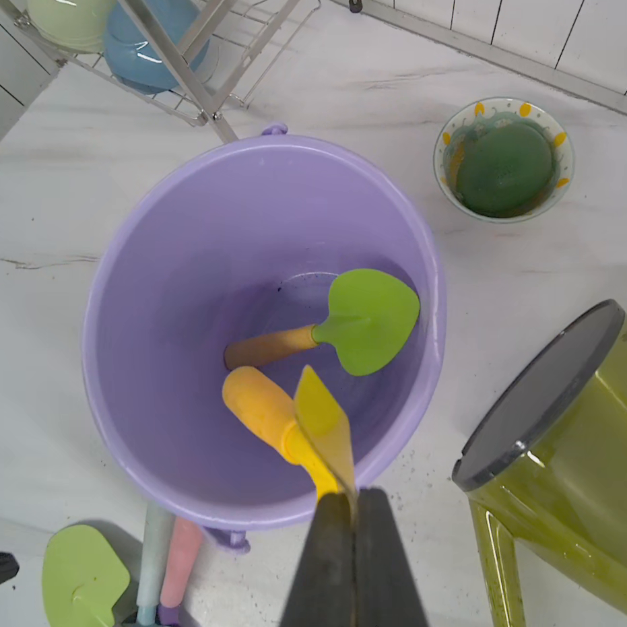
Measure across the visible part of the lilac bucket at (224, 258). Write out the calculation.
Real size ≈ 20.2 cm
Edges: (127, 471), (403, 194)
Size in the image = √((403 − 127)² + (471 − 194)²) = 391 px
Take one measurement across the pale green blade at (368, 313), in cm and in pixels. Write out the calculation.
Real size ≈ 7.4 cm
Edges: (343, 365), (388, 274)
Size in the image = √((388 − 343)² + (365 − 274)²) = 102 px
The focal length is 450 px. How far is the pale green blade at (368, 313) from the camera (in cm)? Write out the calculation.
Distance from the camera = focal length × real size / size in the image = 450 × 7.4 / 102 = 32.6 cm
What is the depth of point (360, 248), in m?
0.361
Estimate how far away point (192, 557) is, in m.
0.353
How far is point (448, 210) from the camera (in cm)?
45.3
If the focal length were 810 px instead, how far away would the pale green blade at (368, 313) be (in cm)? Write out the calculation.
Distance from the camera = focal length × real size / size in the image = 810 × 7.4 / 102 = 58.8 cm
